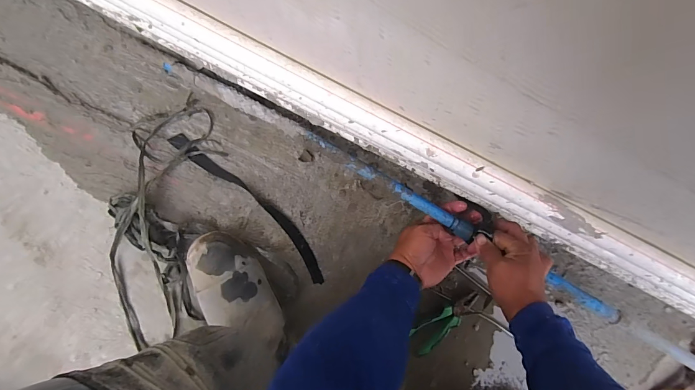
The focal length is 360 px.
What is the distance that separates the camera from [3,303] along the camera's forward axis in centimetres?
62.4

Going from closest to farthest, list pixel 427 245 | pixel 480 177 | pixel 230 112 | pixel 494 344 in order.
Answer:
pixel 480 177 → pixel 427 245 → pixel 230 112 → pixel 494 344

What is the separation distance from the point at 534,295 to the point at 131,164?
2.107ft

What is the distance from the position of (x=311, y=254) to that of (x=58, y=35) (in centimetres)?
54.3

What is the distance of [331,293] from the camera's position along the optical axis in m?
0.64

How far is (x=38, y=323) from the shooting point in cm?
62.5

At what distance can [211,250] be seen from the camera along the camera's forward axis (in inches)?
21.99

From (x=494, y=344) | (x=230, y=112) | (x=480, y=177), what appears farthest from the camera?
(x=494, y=344)

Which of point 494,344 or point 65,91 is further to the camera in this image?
point 494,344

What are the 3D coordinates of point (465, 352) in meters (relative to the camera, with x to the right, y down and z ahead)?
(0.222, 0.295, 0.666)

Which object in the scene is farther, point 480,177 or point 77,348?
point 77,348

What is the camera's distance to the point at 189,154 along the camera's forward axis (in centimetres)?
59.8

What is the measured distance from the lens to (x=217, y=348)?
1.564 feet

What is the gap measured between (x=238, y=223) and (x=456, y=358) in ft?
1.56

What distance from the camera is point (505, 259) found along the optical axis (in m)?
0.48

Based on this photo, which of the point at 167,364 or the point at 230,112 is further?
the point at 230,112

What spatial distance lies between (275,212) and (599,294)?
0.62 m

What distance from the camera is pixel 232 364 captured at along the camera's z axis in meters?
0.47

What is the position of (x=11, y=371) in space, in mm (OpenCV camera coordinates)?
(-601, 316, 636)

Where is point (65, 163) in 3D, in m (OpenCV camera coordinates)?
(-0.479, -0.054, 0.604)

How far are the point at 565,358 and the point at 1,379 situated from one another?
2.950 feet

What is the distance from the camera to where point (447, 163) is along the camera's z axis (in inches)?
13.99

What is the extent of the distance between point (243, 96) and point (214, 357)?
1.242ft
